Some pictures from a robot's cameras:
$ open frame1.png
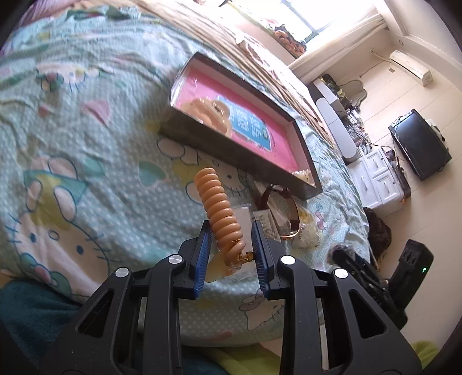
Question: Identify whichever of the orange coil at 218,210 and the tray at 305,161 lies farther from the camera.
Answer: Looks like the tray.

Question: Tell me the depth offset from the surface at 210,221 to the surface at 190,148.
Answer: 8.6 cm.

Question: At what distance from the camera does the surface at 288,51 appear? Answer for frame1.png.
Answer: 213.4 cm, roughly.

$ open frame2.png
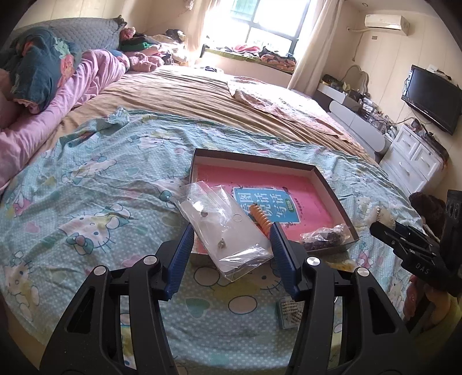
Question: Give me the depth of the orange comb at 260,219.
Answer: That's 28.0 cm.

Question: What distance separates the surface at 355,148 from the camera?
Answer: Depth: 79.2 cm.

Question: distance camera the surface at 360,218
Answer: Depth: 35.9 cm.

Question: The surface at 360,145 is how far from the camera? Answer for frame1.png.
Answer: Approximately 155.8 cm.

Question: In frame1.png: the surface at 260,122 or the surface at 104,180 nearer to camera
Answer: The surface at 104,180 is closer to the camera.

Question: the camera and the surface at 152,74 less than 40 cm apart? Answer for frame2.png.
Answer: no

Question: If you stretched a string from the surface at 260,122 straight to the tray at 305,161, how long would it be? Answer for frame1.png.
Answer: My estimate is 13.3 cm.

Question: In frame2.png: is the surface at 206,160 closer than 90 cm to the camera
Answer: yes

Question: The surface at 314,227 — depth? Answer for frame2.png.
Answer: Estimated at 30.9 cm.

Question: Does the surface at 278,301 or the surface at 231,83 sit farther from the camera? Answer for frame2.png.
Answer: Farther: the surface at 231,83

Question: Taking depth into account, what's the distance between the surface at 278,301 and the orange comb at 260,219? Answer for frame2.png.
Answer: Around 13.3 cm.

